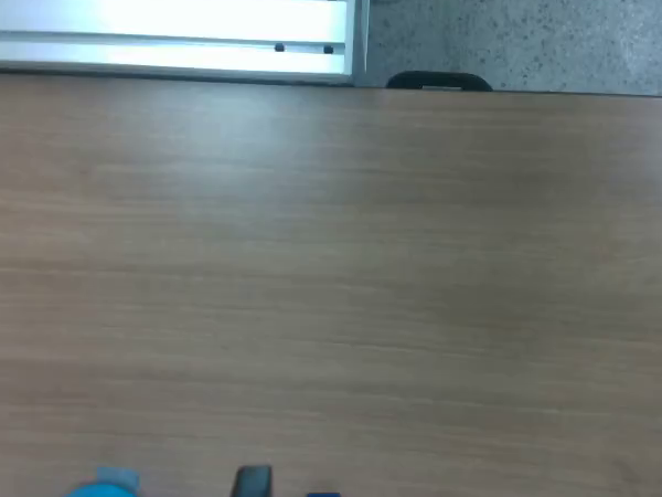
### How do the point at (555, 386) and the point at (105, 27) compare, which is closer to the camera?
The point at (105, 27), by the look of it.

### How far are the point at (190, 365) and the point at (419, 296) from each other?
Close to 17.7 cm.

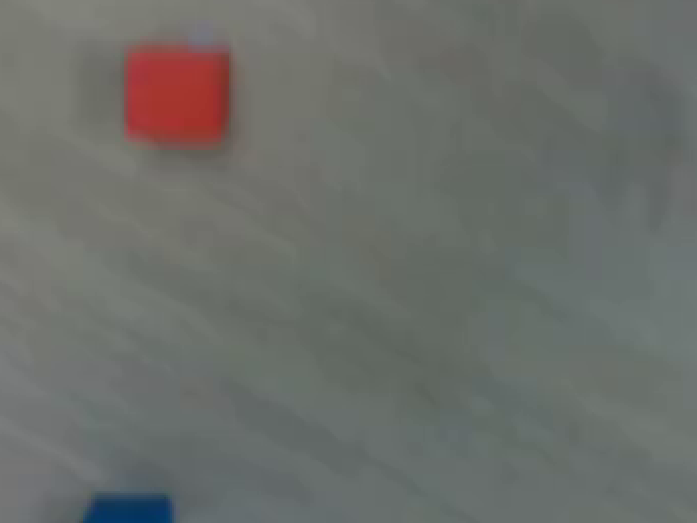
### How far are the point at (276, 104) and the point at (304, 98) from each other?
Close to 0.9 cm.

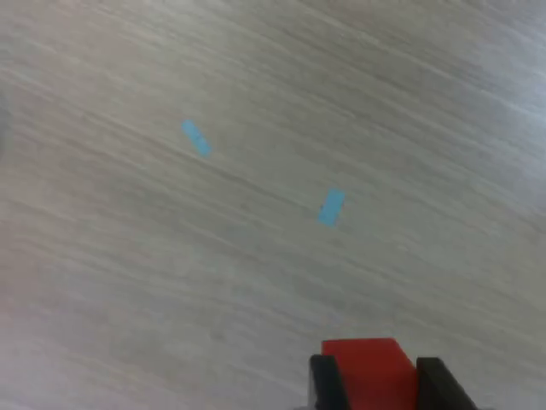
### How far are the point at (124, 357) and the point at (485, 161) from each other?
Close to 26.8 cm.

